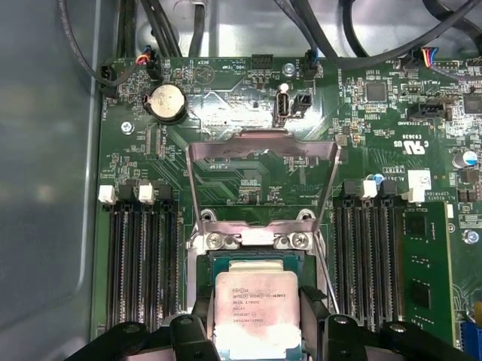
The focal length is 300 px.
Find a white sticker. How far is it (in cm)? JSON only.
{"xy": [419, 178], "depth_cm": 17.1}
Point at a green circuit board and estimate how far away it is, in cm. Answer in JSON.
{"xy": [362, 108], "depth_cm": 17.6}
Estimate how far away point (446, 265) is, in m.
0.133
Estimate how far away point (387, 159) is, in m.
0.172
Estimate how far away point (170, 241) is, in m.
0.164
